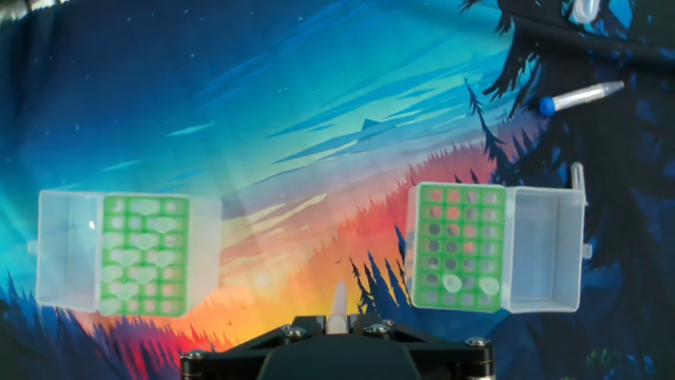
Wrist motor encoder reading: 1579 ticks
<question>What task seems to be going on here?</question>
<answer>A robot seems to be moving small tubes between two gridded racks.</answer>
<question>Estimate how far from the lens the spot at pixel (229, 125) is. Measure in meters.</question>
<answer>0.618</answer>
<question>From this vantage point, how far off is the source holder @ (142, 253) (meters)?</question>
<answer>0.483</answer>
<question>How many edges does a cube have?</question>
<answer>A cube has 12 edges.</answer>
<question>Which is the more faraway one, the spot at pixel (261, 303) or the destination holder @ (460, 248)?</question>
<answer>spot at pixel (261, 303)</answer>
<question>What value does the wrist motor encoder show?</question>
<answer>1579 ticks</answer>
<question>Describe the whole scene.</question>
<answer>Two open translucent boxes with gridded racks sit on a cloth printed with a colourful sunset and forest landscape. Some of the rack slots hold small pale tubes, and a clear tube-like item with a coloured end lies near the upper right. Part of a dark robotic gripper shows at the bottom edge.</answer>
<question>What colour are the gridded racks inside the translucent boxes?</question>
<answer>Bright green</answer>
